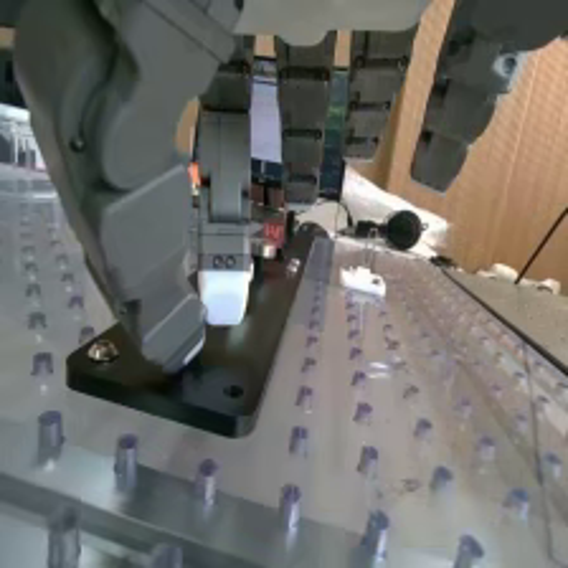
The surface at 521,226 is how far from the camera? A rough figure will do. -> 2634 mm.
Distance of the surface at 371,417 from the lens? A rough figure will do. -> 141 mm.
closest to cam between the surface at 422,503 and the surface at 513,404? -> The surface at 422,503.
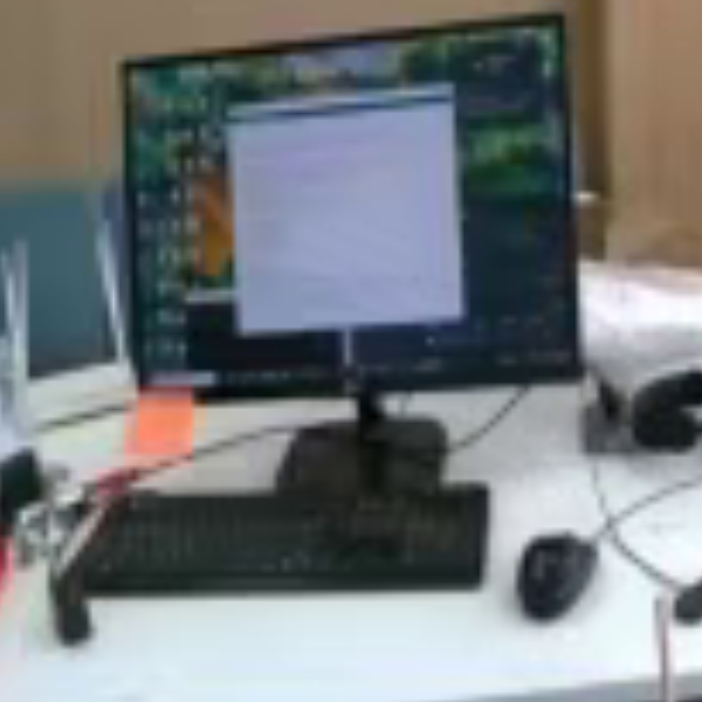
The surface at 519,602 is how far from the camera? A rough figure will do. -> 900 mm.
Distance of the surface at 292,3 from the lens? A rough figure will do. -> 2694 mm.
closest to cam between the surface at 443,10 and the surface at 278,498? -> The surface at 278,498.
